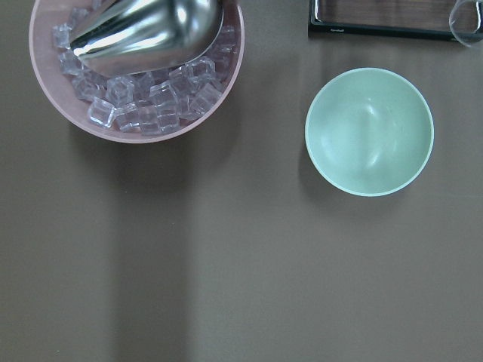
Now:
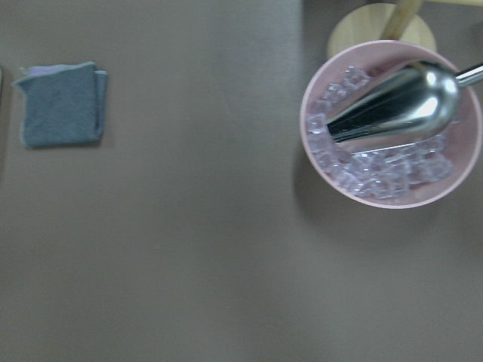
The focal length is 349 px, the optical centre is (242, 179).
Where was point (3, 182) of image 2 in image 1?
out of view
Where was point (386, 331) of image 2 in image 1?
[164, 283]
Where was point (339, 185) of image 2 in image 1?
[96, 117]
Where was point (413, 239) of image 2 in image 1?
[201, 183]
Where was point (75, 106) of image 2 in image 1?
out of view
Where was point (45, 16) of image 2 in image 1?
out of view
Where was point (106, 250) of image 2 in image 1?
out of view
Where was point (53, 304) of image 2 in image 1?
out of view
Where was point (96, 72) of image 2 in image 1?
out of view
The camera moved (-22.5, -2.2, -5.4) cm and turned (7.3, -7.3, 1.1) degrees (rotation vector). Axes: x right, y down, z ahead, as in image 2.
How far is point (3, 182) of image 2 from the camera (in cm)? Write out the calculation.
Same point in image 1: out of view, so can't triangulate
Depth by eye ≈ 52.9 cm
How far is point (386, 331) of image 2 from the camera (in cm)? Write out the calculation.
Same point in image 1: (164, 283)
Lens distortion: small
With the camera's turn undone = (164, 283) rotated by (-7.3, 7.3, -1.1) degrees = (210, 332)
Shift in x = 210 - 386 = -176 px
Pixels from centre = 210 - 242 = -32 px
Depth = (focal length · move right - pixels from centre · move ahead) / shift = (349 · (-22.5) - (-32) · (-5.4)) / (-176) = (-7852.5 - 172.8) / (-176) = -8025.3 / (-176) = 45.6 cm
